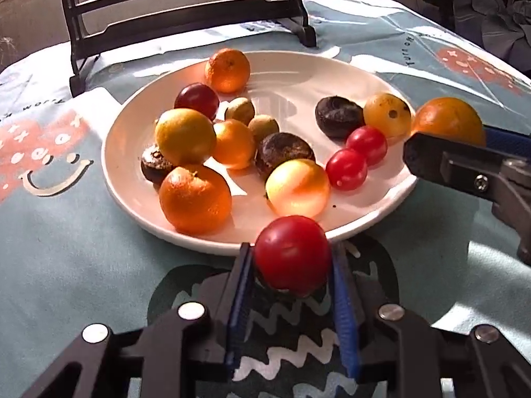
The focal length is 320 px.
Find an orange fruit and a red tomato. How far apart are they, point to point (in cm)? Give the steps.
Orange fruit: pixel (195, 197), depth ≈ 17.5 cm
Red tomato: pixel (291, 249), depth ≈ 10.5 cm
Offset in the image plane ≈ 5.5 cm
Depth offset = 17.5 − 10.5 = 7.0 cm
Straight-line distance = √(offset in the image plane² + depth offset²) = √(5.5² + 7.0²) = 8.9 cm
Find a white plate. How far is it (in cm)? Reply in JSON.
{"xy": [285, 88], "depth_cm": 33.5}
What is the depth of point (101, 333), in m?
0.063
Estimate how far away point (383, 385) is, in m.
0.134
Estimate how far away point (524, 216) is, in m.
0.067
